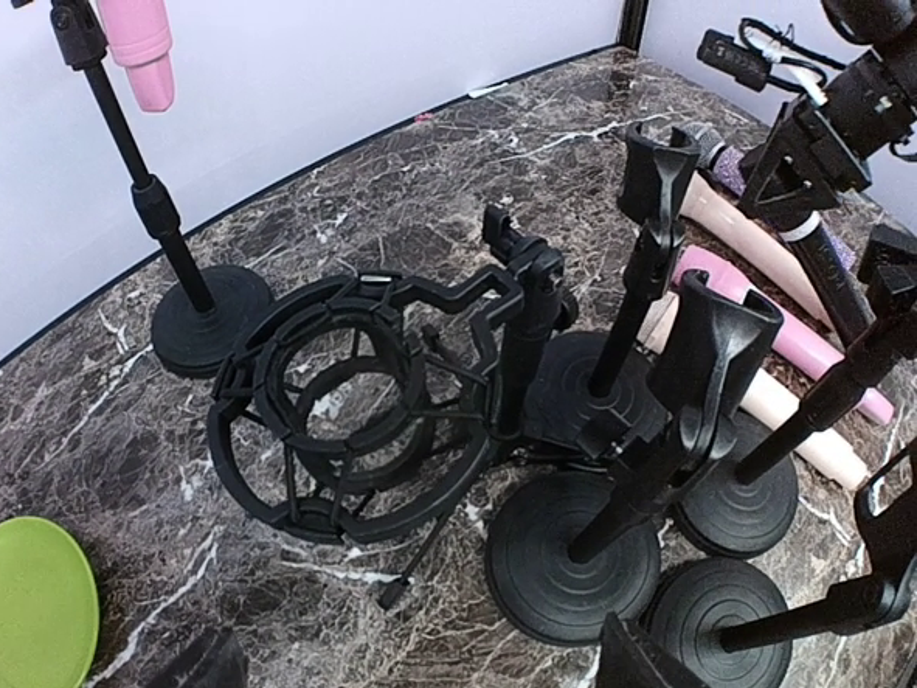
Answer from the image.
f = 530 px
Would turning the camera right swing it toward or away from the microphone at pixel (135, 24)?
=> away from
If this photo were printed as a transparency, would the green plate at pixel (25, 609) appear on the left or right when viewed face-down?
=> right
